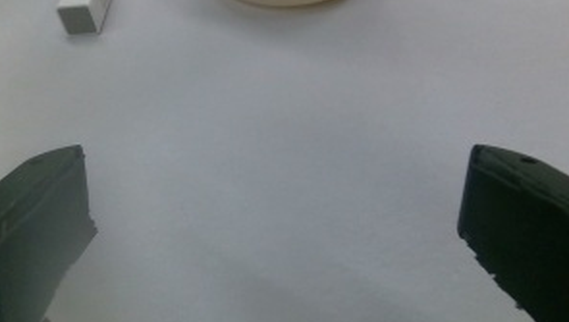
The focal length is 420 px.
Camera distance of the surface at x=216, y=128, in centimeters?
17.6 cm
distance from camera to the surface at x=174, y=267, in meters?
0.136 m
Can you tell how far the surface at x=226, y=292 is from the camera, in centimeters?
13.2 cm
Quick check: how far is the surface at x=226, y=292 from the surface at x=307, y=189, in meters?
0.047 m
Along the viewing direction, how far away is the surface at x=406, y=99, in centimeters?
18.6 cm
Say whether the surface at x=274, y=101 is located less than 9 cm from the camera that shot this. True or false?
False
